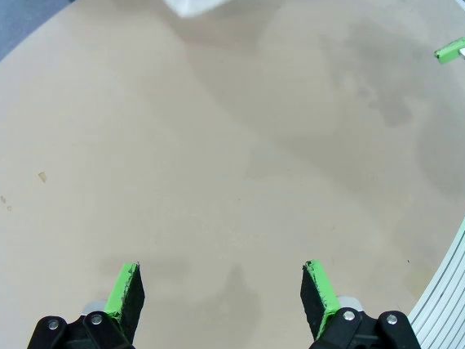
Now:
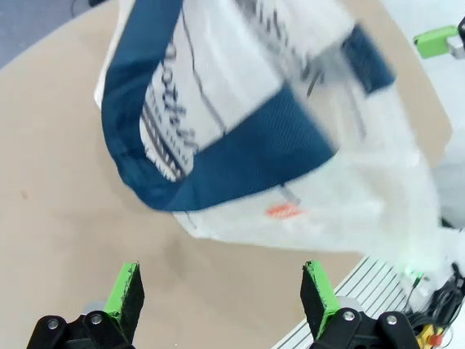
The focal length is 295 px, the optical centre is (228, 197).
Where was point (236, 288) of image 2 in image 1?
[341, 263]
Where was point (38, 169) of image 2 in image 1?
[58, 140]
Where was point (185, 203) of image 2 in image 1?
moved
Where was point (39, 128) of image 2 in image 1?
[58, 94]
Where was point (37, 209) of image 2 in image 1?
[58, 190]
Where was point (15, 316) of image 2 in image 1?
hidden
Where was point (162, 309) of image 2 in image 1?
[244, 308]
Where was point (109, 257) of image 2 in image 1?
[161, 242]
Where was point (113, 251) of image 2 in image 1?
[166, 232]
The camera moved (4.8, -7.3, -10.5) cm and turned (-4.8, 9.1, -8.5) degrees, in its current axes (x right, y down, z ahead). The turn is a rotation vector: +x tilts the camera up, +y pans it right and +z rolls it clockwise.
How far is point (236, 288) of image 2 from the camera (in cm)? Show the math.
Match in image 1: (341, 263)
Lens distortion: too large to triangulate
Depth by eye ≈ 41.3 cm
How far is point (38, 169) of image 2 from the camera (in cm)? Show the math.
Match in image 1: (58, 140)
Lens distortion: too large to triangulate
Depth by eye ≈ 34.0 cm
